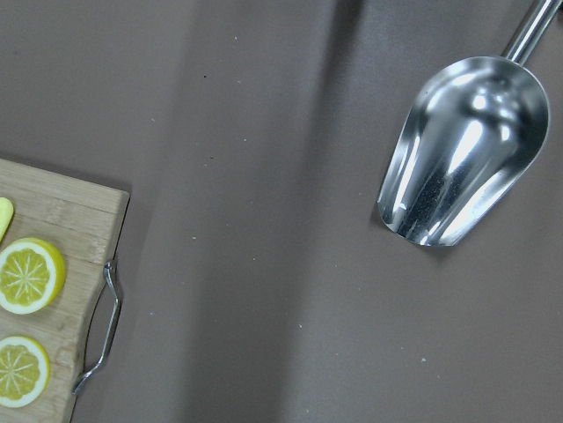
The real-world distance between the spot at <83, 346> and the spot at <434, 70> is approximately 0.38 m.
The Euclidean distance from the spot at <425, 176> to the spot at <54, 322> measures 0.33 m.
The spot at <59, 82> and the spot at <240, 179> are 0.19 m apart.
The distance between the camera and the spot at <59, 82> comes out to 0.37 m.
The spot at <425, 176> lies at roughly 0.31 m from the camera.
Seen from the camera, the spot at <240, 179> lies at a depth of 0.35 m.
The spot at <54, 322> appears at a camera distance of 0.34 m.
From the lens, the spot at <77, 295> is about 0.34 m away.
